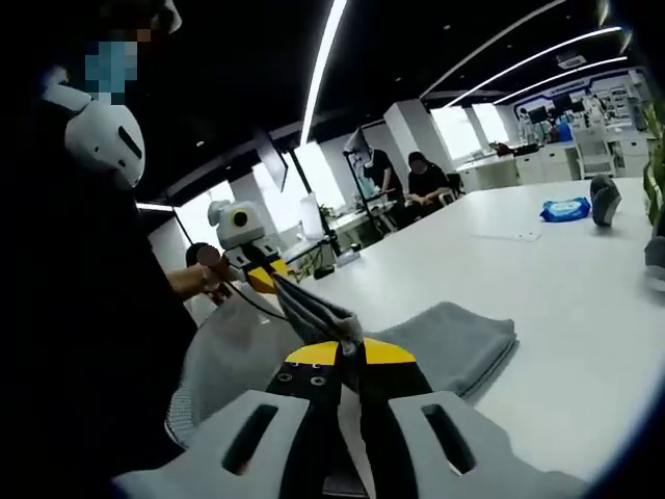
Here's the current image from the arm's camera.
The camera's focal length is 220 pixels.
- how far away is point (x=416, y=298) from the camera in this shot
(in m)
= 0.46
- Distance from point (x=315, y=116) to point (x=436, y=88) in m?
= 3.06
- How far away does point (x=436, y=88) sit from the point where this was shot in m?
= 4.03
